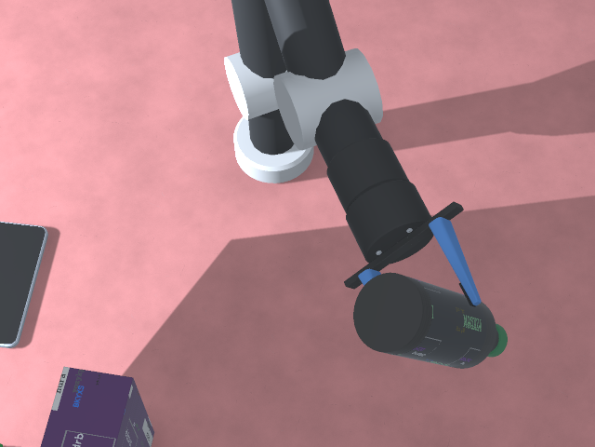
From the viewpoint of this photo, the bottle at 425,322 is 0.9 metres away.
From the viewpoint of this photo, the point at 577,147 is 1.4 metres away.
From the viewpoint of this photo, the point at 472,375 is 1.2 metres away.
From the viewpoint of this photo, the point at 131,305 is 1.3 metres away.
From the viewpoint of this photo, the point at 278,170 is 1.3 metres away.
From the viewpoint of this photo, the point at 428,199 is 1.4 metres away.
The point at 33,144 sits 1.4 metres from the camera.
